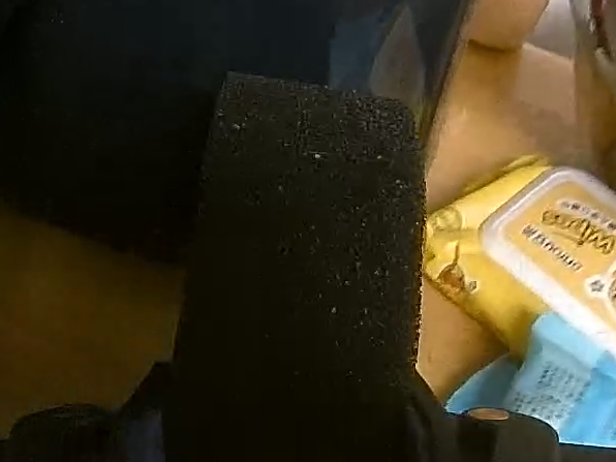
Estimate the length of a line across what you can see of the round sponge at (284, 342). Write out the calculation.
Actual span ≈ 3.5 cm
Opposite edges: (178, 325), (414, 364)
Span in the image = √((414 - 178)² + (364 - 325)²) = 239 px
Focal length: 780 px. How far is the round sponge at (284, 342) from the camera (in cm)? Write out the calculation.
Distance = focal length × actual span / span in the image = 780 × 3.5 / 239 = 11.4 cm
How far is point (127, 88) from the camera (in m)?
0.235
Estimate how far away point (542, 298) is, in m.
0.283
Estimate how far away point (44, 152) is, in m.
0.264
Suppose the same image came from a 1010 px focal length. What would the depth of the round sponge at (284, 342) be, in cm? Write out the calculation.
Distance = focal length × actual span / span in the image = 1010 × 3.5 / 239 = 14.8 cm
